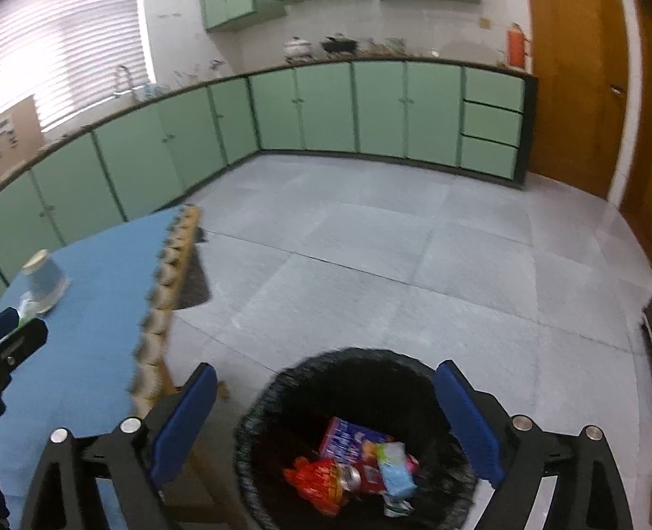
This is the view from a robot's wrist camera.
Locate a black bin with one point.
(269, 433)
Which of pixel (256, 378) or the blue mat located at (103, 301) is the shorter distance from the camera?
The blue mat located at (103, 301)
Ranking pixel (566, 260) and pixel (82, 340) by distance from the camera, which comes out farther?
Pixel (566, 260)
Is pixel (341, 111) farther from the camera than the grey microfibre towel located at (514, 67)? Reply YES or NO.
Not visible
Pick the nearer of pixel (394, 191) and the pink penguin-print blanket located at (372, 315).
Not in the image
Distance of pixel (349, 514) from the lens?
About 38.2 centimeters
